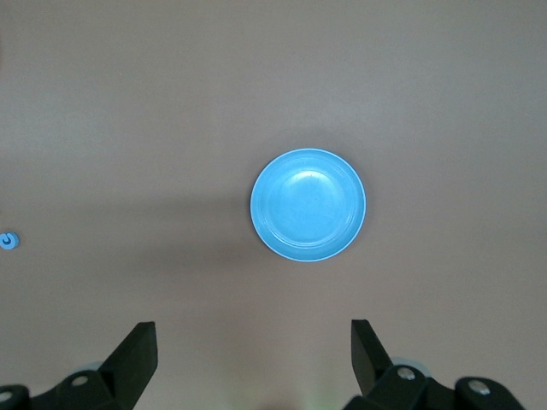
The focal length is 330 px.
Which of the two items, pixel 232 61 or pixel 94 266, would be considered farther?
pixel 94 266

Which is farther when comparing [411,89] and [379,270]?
[379,270]

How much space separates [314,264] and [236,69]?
1.203 ft

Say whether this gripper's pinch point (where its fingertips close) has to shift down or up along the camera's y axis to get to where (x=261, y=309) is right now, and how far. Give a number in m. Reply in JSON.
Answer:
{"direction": "down", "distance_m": 0.135}

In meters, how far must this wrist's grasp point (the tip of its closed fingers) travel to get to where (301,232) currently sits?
0.43

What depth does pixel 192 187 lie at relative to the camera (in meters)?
0.59

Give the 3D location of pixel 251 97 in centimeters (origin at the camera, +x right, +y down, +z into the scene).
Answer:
(-4.0, -18.5, 56.1)

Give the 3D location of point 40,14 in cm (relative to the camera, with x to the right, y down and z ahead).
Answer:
(-39.2, -32.0, 54.8)

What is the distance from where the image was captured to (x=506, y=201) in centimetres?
57.7

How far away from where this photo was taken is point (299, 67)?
55.0 cm

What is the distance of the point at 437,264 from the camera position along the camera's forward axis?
1.968 ft

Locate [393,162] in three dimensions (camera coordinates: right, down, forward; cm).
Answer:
(20.5, -7.6, 57.2)

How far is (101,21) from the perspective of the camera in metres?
0.55

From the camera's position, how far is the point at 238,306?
2.048 feet

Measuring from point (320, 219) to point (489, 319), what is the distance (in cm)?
37.4

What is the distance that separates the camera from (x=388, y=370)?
0.11m

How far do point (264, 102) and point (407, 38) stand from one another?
10.07 inches

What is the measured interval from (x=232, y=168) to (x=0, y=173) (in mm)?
425

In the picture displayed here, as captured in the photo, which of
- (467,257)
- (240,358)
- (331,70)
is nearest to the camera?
(331,70)

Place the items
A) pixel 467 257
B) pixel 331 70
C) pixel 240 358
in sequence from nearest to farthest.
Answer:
1. pixel 331 70
2. pixel 467 257
3. pixel 240 358

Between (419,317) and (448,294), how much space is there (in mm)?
68

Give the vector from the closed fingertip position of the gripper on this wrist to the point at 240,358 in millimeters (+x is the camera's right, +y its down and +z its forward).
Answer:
(-57, 237, 478)

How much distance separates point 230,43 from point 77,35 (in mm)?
259

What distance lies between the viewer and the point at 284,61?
549 mm

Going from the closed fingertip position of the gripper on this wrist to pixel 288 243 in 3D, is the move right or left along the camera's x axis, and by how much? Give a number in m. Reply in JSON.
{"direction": "right", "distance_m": 0.034}

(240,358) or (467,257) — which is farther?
(240,358)

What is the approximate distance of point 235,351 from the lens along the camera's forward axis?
2.099 feet
